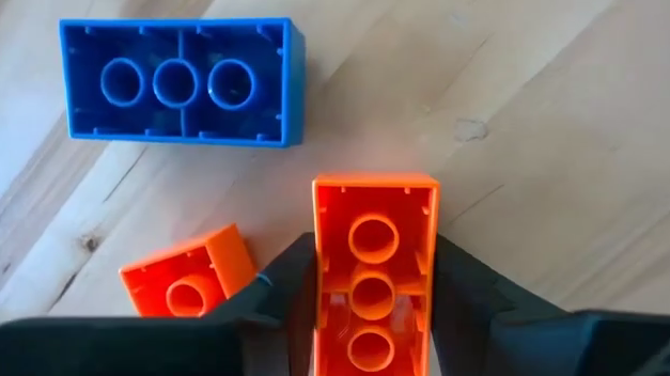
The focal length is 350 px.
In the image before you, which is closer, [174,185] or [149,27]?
[149,27]

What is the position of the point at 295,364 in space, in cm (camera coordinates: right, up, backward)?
(-0.8, -3.7, -7.1)

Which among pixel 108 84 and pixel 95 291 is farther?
pixel 95 291

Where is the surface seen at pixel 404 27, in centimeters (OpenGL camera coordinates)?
(2.0, 4.6, -9.9)

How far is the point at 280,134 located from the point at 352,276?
0.04 meters

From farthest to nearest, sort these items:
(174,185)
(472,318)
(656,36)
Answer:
(174,185) → (656,36) → (472,318)

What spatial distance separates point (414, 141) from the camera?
0.338ft

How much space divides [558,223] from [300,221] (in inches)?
3.05

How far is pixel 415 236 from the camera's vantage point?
9.2 centimetres

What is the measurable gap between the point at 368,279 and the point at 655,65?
0.10 metres

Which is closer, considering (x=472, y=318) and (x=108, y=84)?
(x=472, y=318)

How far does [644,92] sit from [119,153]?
161 mm

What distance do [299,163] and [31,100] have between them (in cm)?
9.8

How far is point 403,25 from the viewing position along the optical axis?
98mm

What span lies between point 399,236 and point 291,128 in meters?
0.04

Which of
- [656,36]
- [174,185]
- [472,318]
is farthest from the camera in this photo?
[174,185]

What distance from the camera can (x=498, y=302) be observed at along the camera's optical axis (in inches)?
2.51

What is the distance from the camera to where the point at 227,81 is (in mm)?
95

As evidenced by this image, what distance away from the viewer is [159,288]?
0.353ft

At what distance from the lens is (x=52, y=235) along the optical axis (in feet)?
0.42

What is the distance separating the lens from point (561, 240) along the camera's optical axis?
0.327ft

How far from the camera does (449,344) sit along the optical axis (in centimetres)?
7.6

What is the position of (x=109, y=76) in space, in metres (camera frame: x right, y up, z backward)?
(-0.062, 0.031, -0.095)
